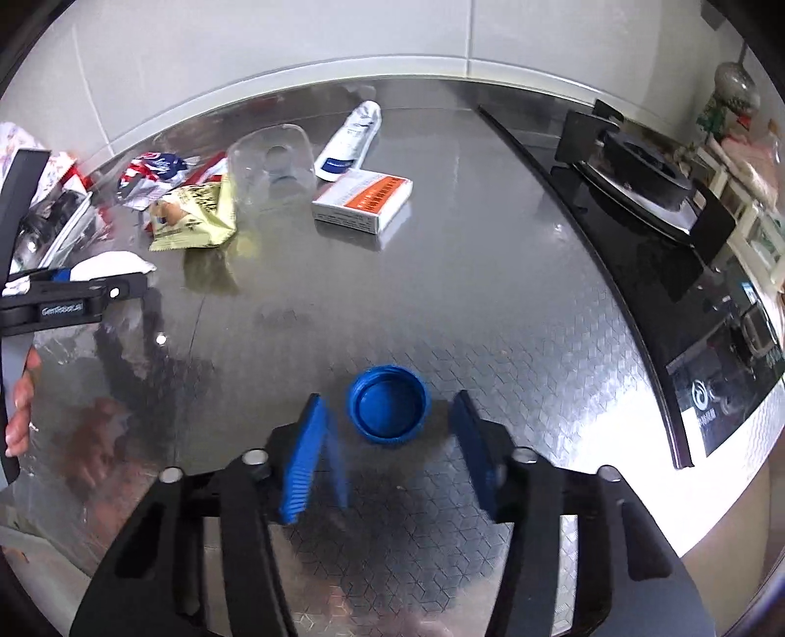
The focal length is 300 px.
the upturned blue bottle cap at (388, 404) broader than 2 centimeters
yes
